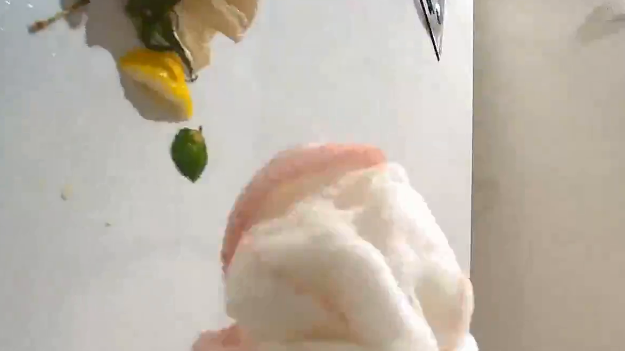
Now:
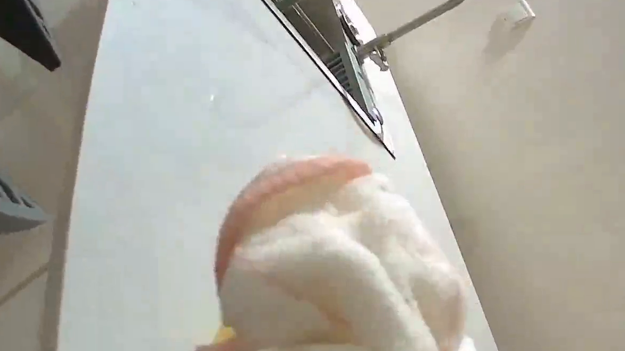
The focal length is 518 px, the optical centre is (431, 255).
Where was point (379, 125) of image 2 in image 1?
[436, 21]
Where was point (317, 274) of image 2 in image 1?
moved
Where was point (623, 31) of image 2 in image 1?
out of view
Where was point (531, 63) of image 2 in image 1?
[620, 55]
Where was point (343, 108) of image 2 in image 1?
out of view
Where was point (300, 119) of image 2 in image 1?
out of view
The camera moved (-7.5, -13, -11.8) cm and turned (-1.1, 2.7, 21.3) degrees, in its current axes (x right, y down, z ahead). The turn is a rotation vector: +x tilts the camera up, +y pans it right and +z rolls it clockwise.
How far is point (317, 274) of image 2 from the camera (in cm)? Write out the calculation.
Same point in image 1: it moved, so can't triangulate
Depth by eye ≈ 10.1 cm
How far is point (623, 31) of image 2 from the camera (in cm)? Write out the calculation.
Same point in image 1: out of view, so can't triangulate
Depth by eye ≈ 129.6 cm
